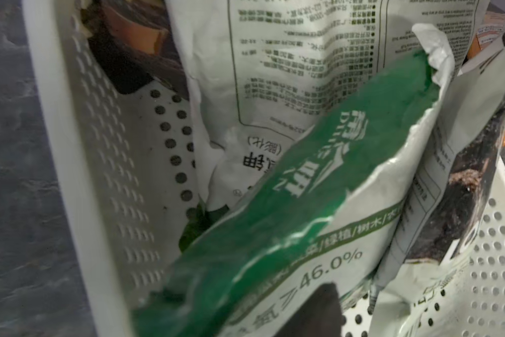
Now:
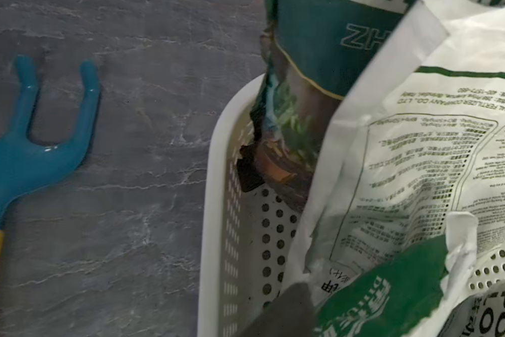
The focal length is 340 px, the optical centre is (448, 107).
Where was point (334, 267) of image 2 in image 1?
[251, 134]
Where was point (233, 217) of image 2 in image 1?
[108, 115]
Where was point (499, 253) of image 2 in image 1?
hidden
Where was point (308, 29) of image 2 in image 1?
out of view
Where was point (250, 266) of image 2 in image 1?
[156, 175]
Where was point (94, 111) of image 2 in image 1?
out of view
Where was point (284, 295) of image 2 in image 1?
on the gripper
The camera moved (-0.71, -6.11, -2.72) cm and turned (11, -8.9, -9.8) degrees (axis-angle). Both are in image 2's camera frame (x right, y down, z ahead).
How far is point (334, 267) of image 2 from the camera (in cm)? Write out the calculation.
Match in image 1: (251, 134)
Lens distortion: small, but non-square pixels can throw off triangulation
Depth by eye ~ 21.9 cm
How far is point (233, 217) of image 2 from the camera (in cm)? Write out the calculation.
Match in image 1: (108, 115)
Lens distortion: small, but non-square pixels can throw off triangulation
Depth by eye ~ 24.6 cm
